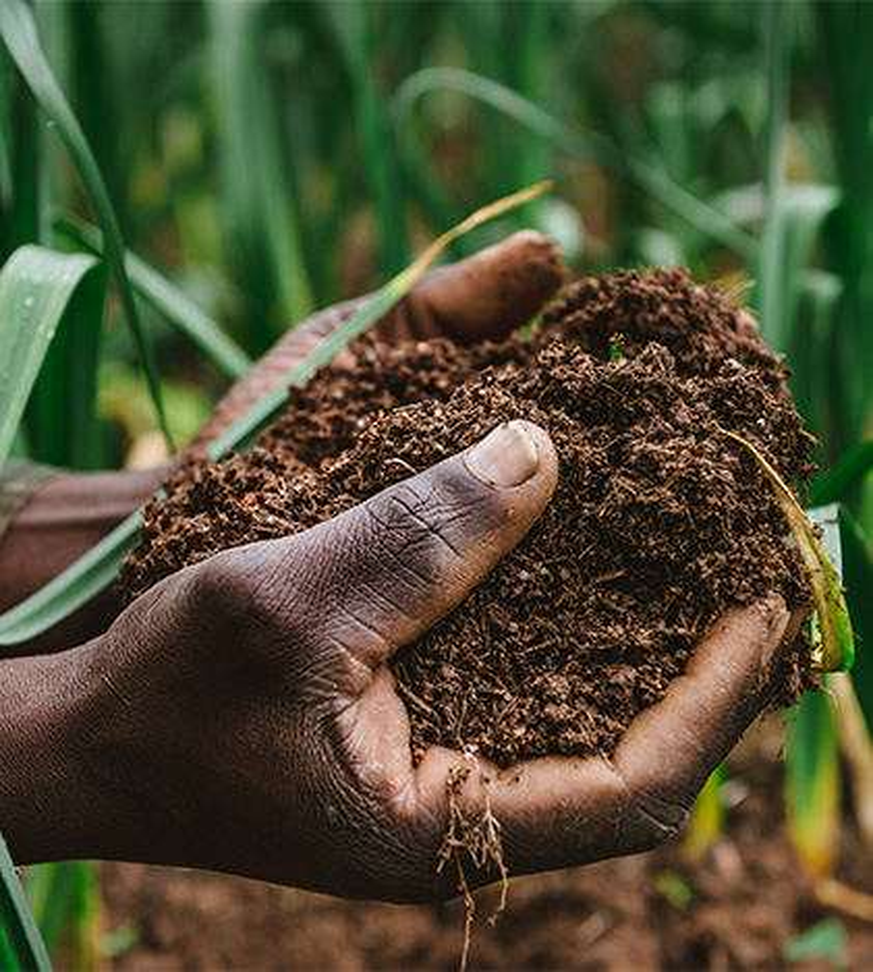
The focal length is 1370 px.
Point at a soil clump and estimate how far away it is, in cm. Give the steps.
Position in the image: (594, 535)
Endpoints: (146, 535), (811, 467)
Apparent size = √((811 − 146)² + (535 − 467)²) = 668 px
Actual size ≈ 16.0 cm
Distance = focal length × actual size ÷ apparent size = 1370 × 16.0 ÷ 668 = 32.8 cm
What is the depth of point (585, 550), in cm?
32.4
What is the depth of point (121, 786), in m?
0.326
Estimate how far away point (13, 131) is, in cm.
42.9
